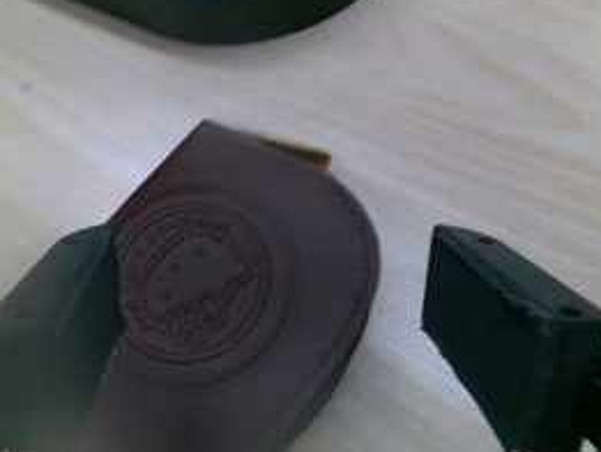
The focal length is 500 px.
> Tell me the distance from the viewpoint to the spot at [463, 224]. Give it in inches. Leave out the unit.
6.8
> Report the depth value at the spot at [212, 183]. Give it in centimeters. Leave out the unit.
15.7
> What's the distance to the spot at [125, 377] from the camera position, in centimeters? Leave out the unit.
13.3
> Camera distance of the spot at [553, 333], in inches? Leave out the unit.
2.8
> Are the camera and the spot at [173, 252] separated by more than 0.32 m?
no
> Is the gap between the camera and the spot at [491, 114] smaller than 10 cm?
no
